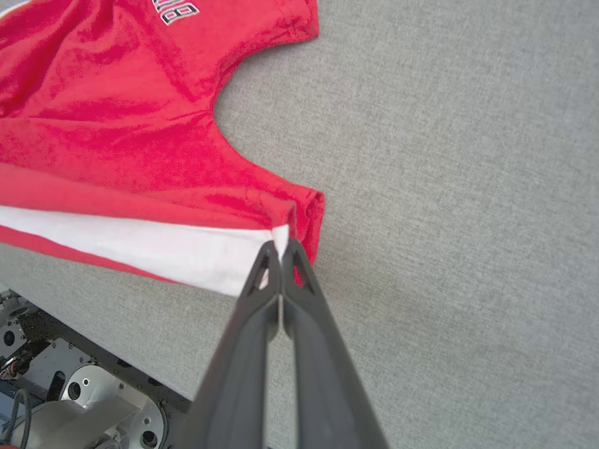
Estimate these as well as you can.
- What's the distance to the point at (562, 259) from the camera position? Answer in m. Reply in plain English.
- From where the picture was taken, the point at (562, 259) is about 0.193 meters away.
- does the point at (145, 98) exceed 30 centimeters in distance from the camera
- No
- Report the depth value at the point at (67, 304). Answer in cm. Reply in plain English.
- The distance from the camera to the point at (67, 304) is 23.0 centimeters.
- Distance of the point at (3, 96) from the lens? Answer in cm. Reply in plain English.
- The point at (3, 96) is at a depth of 21.8 centimeters.
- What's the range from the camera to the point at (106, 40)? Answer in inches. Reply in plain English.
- The point at (106, 40) has a depth from the camera of 8.7 inches.
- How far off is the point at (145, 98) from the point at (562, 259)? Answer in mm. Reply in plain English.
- As the crow flies, the point at (562, 259) to the point at (145, 98) is 288 millimeters.
